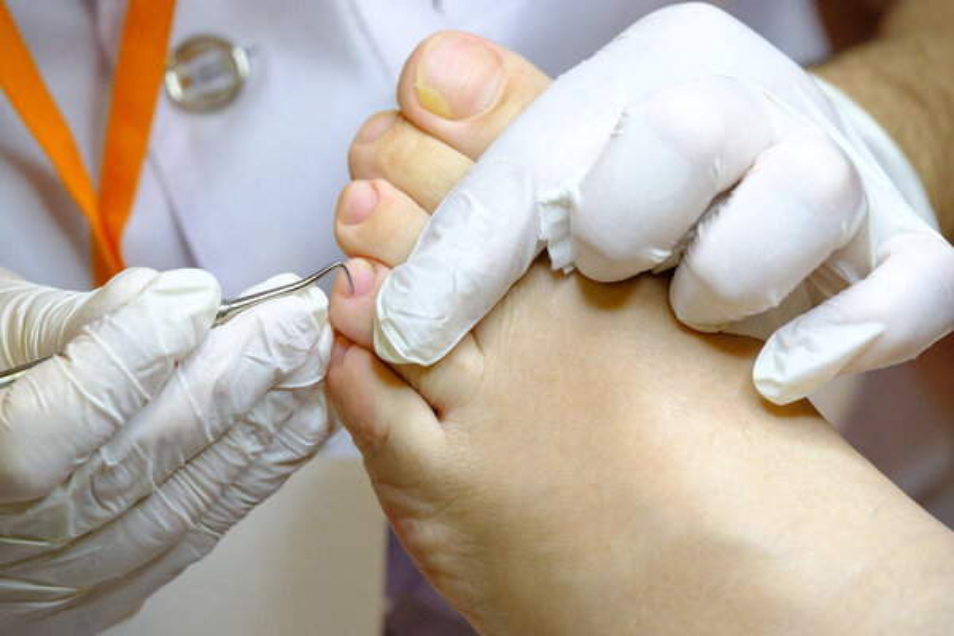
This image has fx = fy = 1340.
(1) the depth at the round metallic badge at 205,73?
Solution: 452 millimeters
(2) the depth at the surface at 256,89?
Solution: 455 millimeters
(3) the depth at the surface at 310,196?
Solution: 471 millimeters
